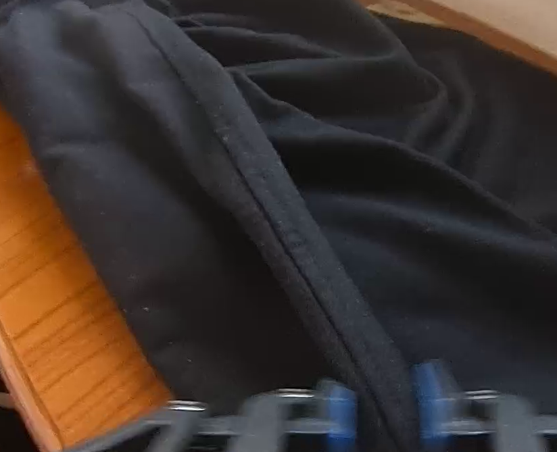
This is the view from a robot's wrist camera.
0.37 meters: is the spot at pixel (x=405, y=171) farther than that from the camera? No
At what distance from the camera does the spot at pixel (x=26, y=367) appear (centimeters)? 20 centimeters
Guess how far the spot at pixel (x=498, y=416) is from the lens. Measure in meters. 0.08 meters
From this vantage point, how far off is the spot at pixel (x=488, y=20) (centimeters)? 40 centimeters
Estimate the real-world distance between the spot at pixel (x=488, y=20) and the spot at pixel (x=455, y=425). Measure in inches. 16 inches
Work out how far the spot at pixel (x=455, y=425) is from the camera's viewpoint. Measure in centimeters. 8 centimeters
